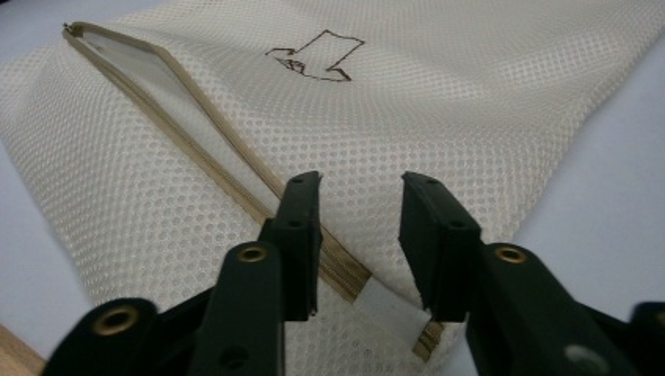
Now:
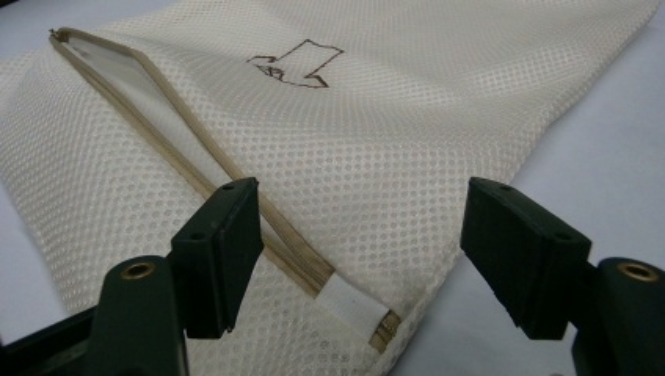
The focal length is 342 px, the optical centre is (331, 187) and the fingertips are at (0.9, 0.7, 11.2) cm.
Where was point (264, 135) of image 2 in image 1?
[294, 134]
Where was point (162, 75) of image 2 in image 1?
[185, 72]
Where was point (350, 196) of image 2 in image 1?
[386, 198]
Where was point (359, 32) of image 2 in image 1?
[380, 21]
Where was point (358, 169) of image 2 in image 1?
[393, 170]
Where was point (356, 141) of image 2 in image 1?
[390, 140]
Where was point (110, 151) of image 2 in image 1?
[137, 153]
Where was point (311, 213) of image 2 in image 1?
[346, 216]
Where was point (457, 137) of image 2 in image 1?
[493, 133]
